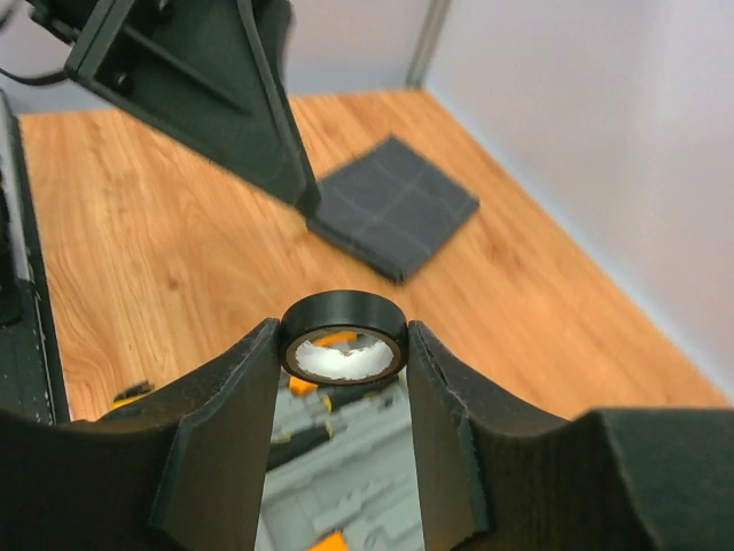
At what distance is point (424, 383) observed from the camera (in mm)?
106

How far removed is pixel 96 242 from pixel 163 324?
136 millimetres

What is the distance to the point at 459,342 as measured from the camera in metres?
0.532

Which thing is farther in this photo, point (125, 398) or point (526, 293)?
point (526, 293)

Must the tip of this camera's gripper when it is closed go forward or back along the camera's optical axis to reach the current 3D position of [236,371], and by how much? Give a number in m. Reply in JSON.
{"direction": "back", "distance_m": 0.051}

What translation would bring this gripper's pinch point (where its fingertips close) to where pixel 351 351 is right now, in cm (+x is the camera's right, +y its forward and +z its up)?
(0.2, 0.7, -0.8)

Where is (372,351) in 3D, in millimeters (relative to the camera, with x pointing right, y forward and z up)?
(3, 155, -27)

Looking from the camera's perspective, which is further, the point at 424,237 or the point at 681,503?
the point at 424,237

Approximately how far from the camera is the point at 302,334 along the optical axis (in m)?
0.131

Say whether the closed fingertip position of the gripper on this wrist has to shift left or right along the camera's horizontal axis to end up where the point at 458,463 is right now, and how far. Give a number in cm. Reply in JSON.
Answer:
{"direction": "right", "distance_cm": 2.2}

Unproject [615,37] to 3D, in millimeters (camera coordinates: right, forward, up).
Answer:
(347, 609, 325)

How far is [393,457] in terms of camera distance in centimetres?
42.2

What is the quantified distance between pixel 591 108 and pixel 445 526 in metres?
0.725

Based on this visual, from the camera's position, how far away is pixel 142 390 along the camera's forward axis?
0.404 m

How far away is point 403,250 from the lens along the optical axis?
0.570 m

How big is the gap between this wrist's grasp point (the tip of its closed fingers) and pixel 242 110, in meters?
0.090

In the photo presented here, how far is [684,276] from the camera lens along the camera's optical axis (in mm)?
605

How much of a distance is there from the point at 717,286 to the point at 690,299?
0.121 feet

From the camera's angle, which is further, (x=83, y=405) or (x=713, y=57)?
(x=713, y=57)

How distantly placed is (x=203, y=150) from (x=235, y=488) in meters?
0.121

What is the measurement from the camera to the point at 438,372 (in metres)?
0.098

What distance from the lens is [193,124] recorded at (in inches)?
6.48

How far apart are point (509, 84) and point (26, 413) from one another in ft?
2.640

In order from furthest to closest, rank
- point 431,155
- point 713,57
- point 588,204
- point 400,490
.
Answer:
1. point 431,155
2. point 588,204
3. point 713,57
4. point 400,490

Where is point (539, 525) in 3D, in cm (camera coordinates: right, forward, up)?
(1.9, 4.8, -2.8)

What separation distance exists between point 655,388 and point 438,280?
303 millimetres

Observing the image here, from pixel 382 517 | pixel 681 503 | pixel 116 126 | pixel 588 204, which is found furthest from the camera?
pixel 588 204
